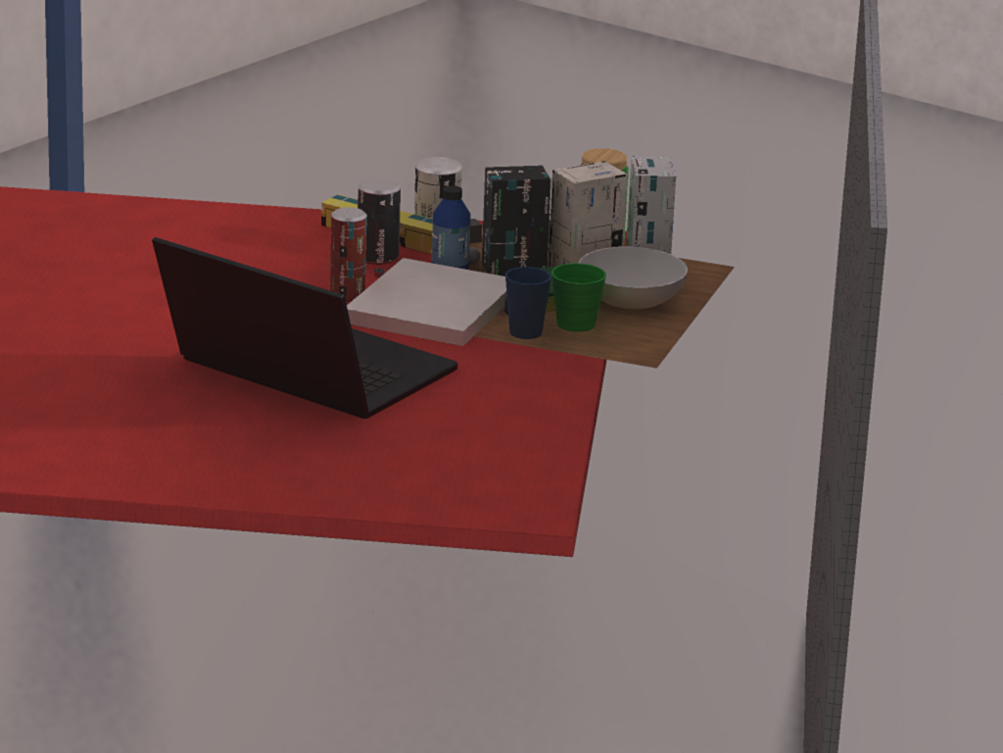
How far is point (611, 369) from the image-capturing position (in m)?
6.071

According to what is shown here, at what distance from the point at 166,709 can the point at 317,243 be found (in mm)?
771

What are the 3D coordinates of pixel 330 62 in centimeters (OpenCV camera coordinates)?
(-43.7, -80.3, 778.3)

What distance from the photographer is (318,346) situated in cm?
416.4

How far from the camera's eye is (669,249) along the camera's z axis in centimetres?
470.6

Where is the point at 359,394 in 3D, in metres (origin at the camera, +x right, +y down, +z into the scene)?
(-0.194, 0.025, 4.175)

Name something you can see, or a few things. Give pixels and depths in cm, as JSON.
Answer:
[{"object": "cup", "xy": [577, 295], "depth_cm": 447.8}, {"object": "can", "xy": [348, 252], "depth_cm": 455.1}]

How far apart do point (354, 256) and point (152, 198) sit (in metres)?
0.539

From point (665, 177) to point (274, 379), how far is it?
75.5 cm

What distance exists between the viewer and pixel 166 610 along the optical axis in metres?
5.088

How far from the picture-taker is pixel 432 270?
4647mm

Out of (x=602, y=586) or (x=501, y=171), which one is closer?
(x=501, y=171)

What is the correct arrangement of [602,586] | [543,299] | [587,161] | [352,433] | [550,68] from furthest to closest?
1. [550,68]
2. [602,586]
3. [587,161]
4. [543,299]
5. [352,433]

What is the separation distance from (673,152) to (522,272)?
2.813 meters

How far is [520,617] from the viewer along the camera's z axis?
5.113 meters

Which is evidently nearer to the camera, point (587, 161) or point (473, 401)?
point (473, 401)

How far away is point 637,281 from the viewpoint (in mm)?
4675

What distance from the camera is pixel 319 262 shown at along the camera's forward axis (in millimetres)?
4726
